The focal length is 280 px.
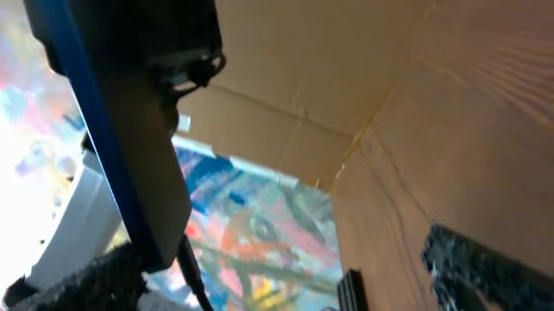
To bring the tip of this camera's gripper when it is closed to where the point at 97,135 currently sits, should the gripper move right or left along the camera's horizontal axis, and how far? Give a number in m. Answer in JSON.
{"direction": "left", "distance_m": 0.055}

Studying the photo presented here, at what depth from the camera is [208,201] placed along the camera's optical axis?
101.0 cm

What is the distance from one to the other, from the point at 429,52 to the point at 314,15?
270 millimetres

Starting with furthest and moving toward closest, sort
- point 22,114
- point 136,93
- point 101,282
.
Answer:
point 22,114
point 136,93
point 101,282

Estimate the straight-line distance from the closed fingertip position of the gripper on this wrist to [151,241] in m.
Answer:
0.042

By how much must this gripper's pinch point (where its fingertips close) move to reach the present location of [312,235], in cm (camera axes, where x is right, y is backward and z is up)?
(14.0, -94.5, -26.6)

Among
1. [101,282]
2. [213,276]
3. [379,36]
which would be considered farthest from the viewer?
[213,276]

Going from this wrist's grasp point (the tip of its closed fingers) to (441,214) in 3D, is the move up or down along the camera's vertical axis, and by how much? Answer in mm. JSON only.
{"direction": "down", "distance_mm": 53}

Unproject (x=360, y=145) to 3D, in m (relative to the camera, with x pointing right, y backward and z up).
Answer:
(0.241, -0.785, 0.024)

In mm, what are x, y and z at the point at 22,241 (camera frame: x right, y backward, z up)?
(-1082, -1194, -375)

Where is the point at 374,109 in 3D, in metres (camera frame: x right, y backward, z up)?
(0.273, -0.767, 0.123)

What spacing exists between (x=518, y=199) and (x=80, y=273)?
1.283ft

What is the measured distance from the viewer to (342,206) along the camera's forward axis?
0.764 m

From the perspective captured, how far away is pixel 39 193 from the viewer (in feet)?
3.449

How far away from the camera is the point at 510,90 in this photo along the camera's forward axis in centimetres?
36.0

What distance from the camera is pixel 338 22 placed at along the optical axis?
67.0 centimetres

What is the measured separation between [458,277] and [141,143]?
0.362 feet

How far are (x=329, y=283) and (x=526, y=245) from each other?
0.989 metres

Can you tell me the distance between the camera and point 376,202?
1.937ft

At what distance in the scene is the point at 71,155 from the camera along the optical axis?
0.954m

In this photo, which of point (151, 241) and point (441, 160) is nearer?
point (151, 241)

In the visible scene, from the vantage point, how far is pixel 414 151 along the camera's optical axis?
52.3cm

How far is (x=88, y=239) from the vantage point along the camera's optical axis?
0.279 m

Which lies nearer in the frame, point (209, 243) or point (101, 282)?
point (101, 282)

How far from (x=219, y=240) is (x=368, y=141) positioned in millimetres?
698

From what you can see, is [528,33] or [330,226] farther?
[330,226]

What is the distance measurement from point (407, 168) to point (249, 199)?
1.911 feet
